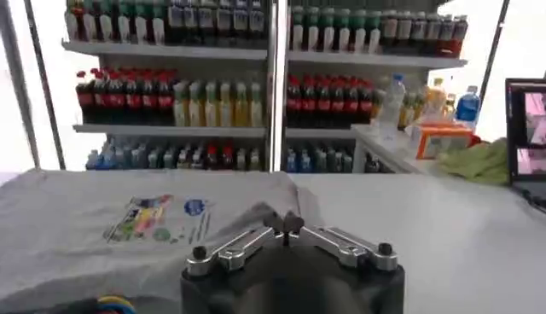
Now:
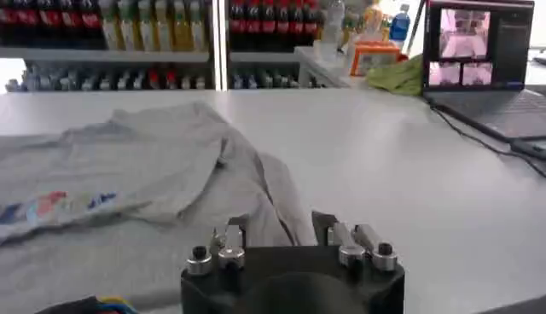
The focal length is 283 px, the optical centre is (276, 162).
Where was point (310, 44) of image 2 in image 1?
[367, 122]
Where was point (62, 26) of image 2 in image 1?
[142, 106]
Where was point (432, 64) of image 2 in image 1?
[519, 151]
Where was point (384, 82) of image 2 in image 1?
[461, 168]
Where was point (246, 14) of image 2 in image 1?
[303, 94]
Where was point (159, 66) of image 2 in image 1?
[218, 139]
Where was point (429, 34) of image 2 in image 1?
[513, 118]
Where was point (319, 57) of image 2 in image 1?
[378, 136]
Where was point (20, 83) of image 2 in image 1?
[99, 153]
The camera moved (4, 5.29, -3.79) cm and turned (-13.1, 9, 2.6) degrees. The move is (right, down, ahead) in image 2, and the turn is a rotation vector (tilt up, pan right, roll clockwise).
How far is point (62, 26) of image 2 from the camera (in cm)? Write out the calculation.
In image 1: (142, 106)
Lens distortion: small
Without the rotation = (142, 106) rotated by (13.1, -9, -2.6) degrees = (64, 33)
Disparity in y = 33 - 26 = 7 px, too small to triangulate
Estimated depth ~ 114.4 cm
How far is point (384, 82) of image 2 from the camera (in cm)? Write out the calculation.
In image 1: (461, 168)
Lens distortion: small
Without the rotation = (461, 168) rotated by (13.1, -9, -2.6) degrees = (405, 98)
Disparity in x = 405 - 384 = 21 px
Pixels from centre = 405 - 276 = 129 px
Depth = (focal length * move right - pixels from centre * move ahead) / disparity = (283 * 4 - 129 * (-3.79)) / 21 = (1132 - (-488.91)) / 21 = 1620.91 / 21 = 77.2 cm
